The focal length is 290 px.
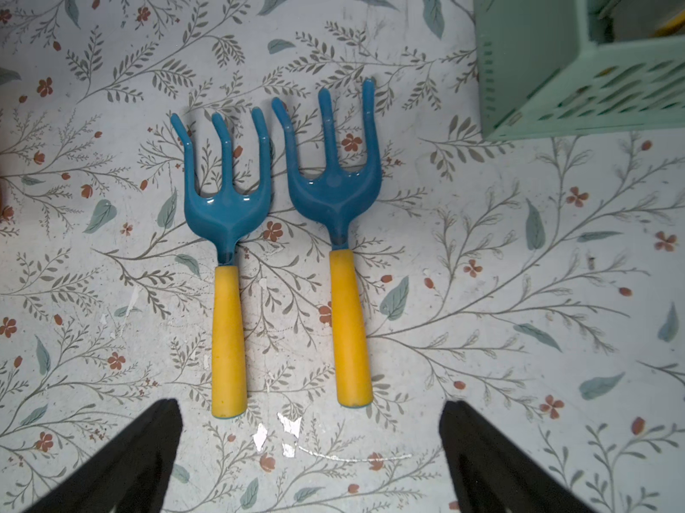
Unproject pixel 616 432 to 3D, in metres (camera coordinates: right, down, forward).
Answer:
(0.190, 0.115, 0.225)

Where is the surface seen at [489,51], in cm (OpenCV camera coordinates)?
(10.6, -14.0, 22.0)

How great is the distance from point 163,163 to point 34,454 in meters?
0.255

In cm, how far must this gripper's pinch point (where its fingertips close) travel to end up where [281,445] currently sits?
16.0

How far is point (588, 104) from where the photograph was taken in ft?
0.637

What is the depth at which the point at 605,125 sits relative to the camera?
226 mm

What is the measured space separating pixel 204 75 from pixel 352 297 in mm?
219

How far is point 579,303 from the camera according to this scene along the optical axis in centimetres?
22.9

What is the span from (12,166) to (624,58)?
448 millimetres

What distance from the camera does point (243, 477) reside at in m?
0.222

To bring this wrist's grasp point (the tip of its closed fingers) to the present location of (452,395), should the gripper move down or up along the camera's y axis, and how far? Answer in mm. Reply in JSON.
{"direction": "down", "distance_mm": 47}

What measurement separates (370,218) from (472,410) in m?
0.161

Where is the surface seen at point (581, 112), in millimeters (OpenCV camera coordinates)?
(156, -89, 206)

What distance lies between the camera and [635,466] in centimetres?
22.4

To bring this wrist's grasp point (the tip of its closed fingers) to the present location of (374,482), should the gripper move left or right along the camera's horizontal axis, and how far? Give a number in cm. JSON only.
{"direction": "right", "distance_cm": 3.2}

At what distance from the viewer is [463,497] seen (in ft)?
0.293

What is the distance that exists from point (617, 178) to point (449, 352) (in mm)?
172

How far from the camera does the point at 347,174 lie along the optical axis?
0.738ft

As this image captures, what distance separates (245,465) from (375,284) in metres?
0.168

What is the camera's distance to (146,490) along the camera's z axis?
0.249 feet

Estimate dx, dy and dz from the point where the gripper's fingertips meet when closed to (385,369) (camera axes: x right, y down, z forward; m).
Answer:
(0.041, 0.031, 0.131)

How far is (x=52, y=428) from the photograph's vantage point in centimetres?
22.2
